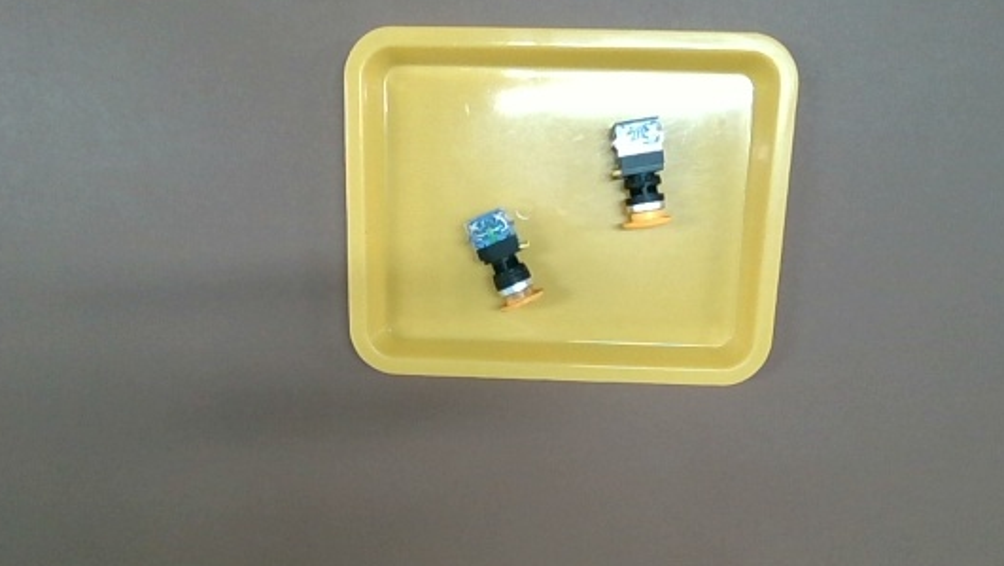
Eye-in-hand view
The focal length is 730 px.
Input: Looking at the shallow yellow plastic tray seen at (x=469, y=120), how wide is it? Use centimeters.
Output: around 33.2 centimeters
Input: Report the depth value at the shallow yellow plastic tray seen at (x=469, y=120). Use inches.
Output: around 22.5 inches
